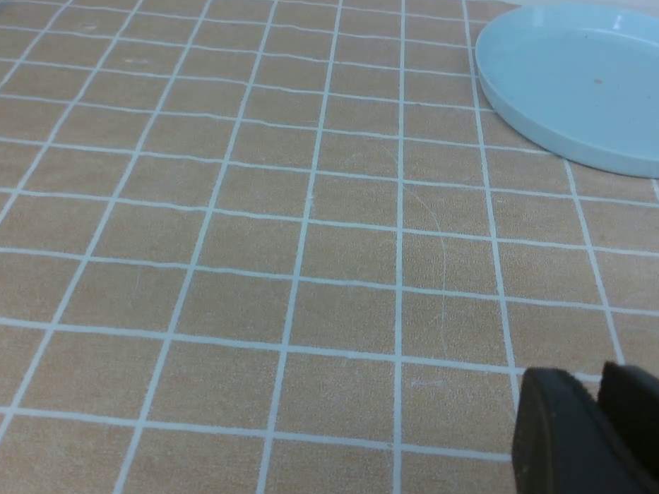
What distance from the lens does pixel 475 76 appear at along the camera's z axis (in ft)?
1.42

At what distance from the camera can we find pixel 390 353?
26.9cm

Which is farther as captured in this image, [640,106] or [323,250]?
[640,106]

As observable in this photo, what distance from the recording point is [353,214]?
1.075 feet

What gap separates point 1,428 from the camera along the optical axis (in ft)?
0.77

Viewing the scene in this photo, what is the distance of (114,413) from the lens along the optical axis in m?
0.24

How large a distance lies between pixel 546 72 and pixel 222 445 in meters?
0.34

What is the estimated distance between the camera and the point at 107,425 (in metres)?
0.24

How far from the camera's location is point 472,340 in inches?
10.89

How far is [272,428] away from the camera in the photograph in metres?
0.24

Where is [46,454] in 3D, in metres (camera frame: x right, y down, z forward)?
(-0.100, 0.074, 0.228)

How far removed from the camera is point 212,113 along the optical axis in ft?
1.25

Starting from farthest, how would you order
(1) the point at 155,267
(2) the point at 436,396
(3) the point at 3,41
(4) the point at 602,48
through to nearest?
(4) the point at 602,48
(3) the point at 3,41
(1) the point at 155,267
(2) the point at 436,396

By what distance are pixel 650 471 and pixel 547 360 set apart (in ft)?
0.60

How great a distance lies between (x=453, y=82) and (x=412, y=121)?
57mm

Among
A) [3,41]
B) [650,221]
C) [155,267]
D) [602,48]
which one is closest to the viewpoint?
[155,267]

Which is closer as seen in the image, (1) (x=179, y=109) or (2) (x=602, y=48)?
(1) (x=179, y=109)

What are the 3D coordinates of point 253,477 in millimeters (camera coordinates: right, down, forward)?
(-27, 82, 227)

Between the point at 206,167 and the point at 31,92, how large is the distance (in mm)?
125

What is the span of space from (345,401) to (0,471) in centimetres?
12.5

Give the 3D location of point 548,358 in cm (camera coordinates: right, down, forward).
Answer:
(9.4, 4.8, 27.3)

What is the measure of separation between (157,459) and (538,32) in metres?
0.39

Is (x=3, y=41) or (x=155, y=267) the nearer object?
(x=155, y=267)
